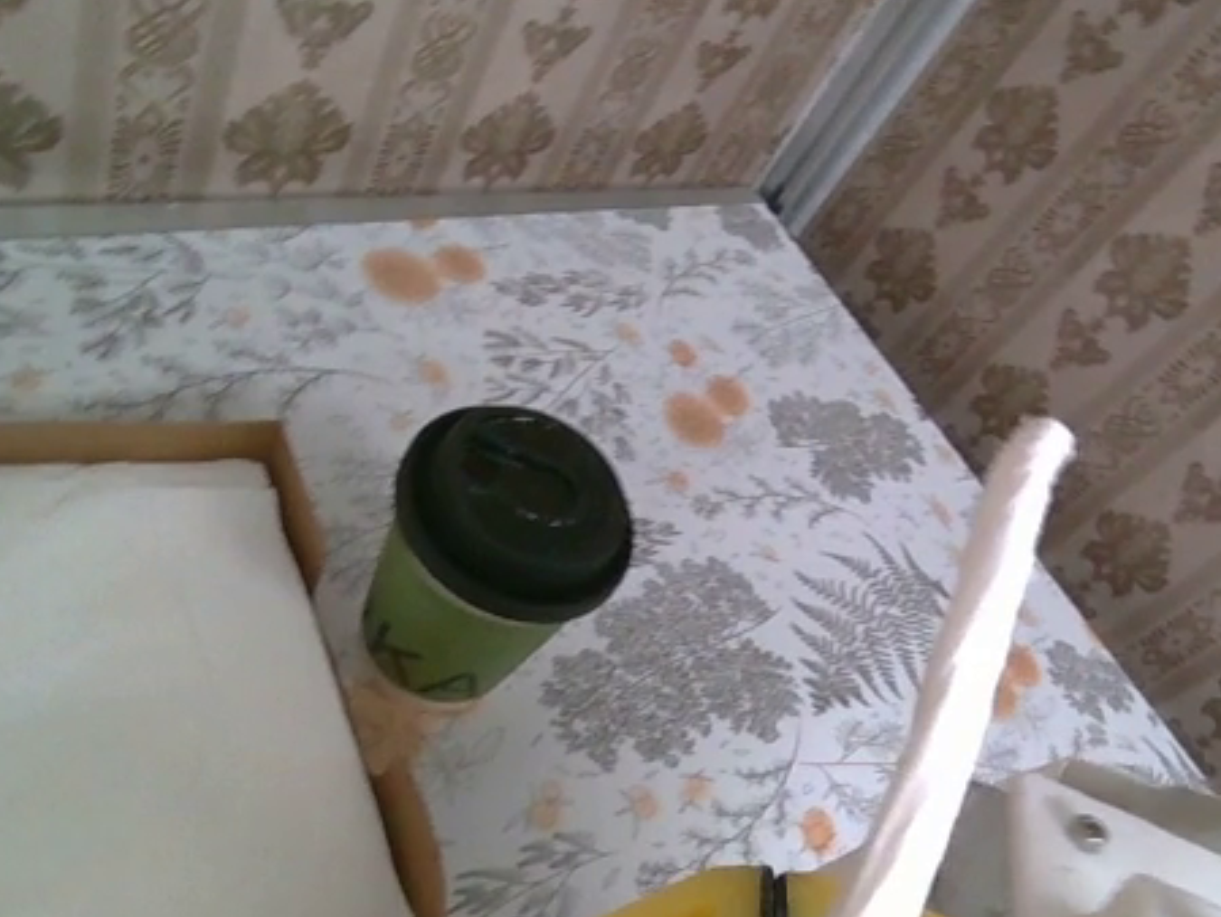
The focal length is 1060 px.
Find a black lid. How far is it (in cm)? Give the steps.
Position in the image: (511, 508)
Edges: (397, 515), (628, 515)
Span in the image = 628 - 397 = 231 px
Actual span ~ 8.1 cm
Distance = focal length * actual span / span in the image = 1060 * 8.1 / 231 = 37.2 cm
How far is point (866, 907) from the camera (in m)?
0.069
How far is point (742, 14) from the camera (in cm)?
68.4
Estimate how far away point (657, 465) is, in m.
0.595
